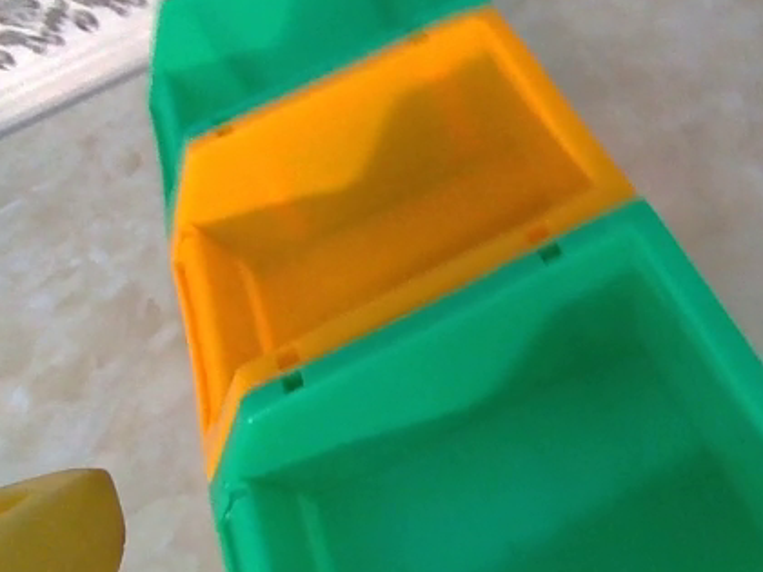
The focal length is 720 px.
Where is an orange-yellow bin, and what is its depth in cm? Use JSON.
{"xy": [402, 177], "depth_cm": 33.9}
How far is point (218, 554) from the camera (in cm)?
28.1
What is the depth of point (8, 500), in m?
0.080
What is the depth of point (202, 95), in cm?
39.7
